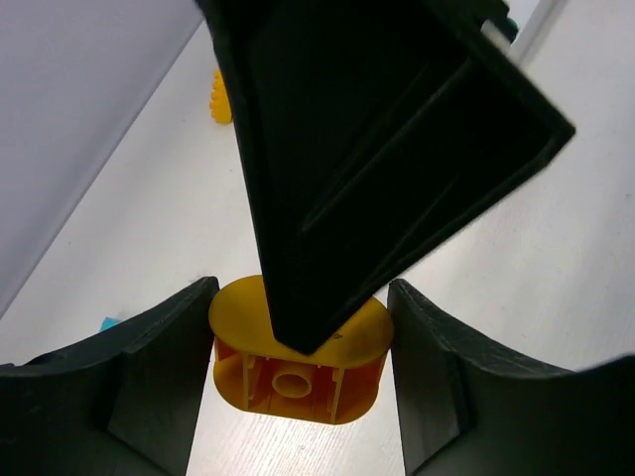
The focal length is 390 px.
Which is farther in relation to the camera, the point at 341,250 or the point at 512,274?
the point at 512,274

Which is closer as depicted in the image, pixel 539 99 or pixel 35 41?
pixel 539 99

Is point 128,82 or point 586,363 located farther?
point 128,82

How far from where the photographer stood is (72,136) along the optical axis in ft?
1.811

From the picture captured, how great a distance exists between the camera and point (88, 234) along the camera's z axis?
0.522m

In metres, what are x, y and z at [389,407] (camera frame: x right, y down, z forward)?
(0.064, 0.137, 0.325)

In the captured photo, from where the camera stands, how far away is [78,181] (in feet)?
1.912

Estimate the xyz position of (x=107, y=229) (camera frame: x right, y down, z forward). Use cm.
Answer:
(-27.4, -1.9, 51.3)

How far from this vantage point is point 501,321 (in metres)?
0.318

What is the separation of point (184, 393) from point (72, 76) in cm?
57.2

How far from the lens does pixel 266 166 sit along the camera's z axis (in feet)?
0.250

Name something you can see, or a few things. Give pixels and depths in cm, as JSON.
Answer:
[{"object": "yellow brick", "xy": [298, 374], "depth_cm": 11.6}]

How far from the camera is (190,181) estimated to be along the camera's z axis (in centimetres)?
49.2

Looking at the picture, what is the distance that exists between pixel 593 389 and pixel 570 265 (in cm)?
32.8

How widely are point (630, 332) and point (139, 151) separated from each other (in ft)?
1.914

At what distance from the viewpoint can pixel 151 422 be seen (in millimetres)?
90

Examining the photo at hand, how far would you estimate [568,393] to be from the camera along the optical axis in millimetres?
44
